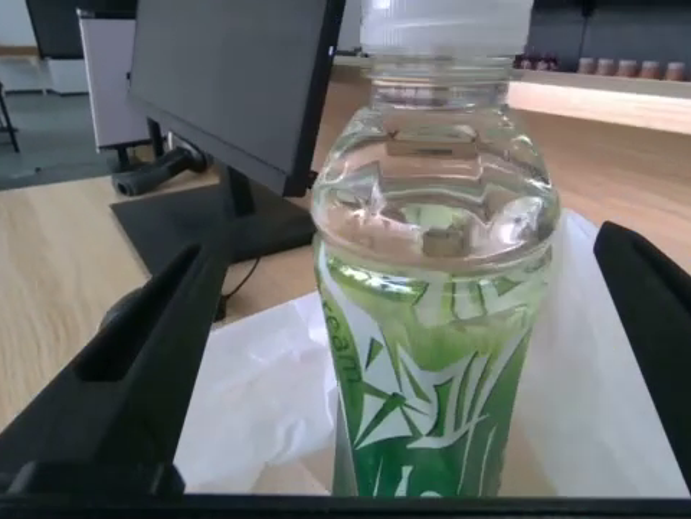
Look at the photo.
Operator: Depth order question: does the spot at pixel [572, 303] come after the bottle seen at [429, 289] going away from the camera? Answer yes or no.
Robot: Yes
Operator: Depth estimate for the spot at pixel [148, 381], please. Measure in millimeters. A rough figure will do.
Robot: About 81 mm
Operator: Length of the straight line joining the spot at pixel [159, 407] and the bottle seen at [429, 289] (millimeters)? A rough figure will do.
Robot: About 55 mm
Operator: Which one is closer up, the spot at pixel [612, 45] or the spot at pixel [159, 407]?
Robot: The spot at pixel [159, 407]
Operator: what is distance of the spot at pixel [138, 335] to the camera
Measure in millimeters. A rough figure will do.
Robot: About 89 mm
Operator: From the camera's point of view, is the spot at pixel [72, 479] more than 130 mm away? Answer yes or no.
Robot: No
